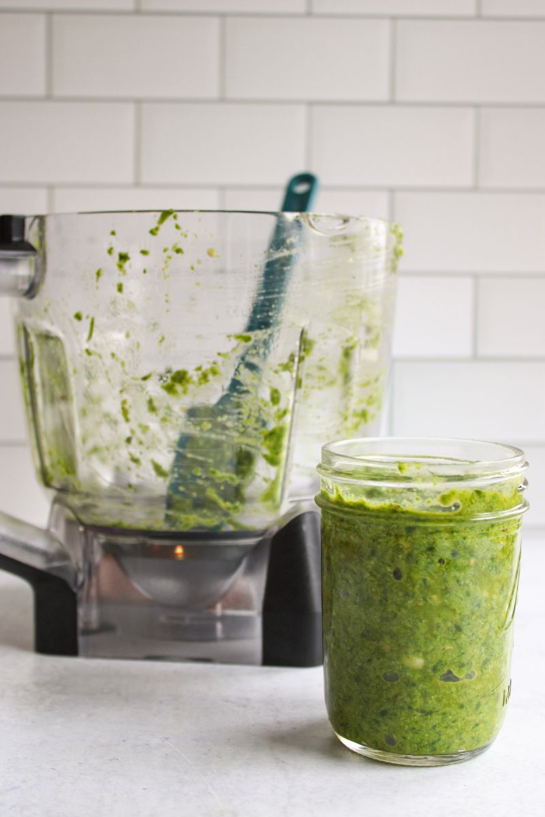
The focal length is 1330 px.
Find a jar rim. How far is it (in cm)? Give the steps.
Position in the image: (421, 459)
Edge pixels: (323, 459), (525, 461)
Size in the image = sqrt((525 - 323)^2 + (461 - 459)^2) = 202 px
Physical size ≈ 9.4 cm
Depth = focal length * physical size / size in the image = 1330 * 9.4 / 202 = 61.9 cm
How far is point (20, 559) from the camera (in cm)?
71.8
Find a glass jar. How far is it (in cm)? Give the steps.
Position in the image: (419, 592)
Edge pixels: (414, 764), (424, 438)
Size in the image = sqrt((424 - 414)^2 + (764 - 438)^2) = 326 px
Physical size ≈ 14.5 cm
Depth = focal length * physical size / size in the image = 1330 * 14.5 / 326 = 59.2 cm
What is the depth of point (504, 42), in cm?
100.6
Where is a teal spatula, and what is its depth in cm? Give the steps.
Position in the image: (215, 450)
Edge pixels: (191, 526), (308, 173)
Size in the image = sqrt((308 - 191)^2 + (526 - 173)^2) = 372 px
Physical size ≈ 19.5 cm
Depth = focal length * physical size / size in the image = 1330 * 19.5 / 372 = 69.7 cm
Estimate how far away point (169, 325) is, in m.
0.688
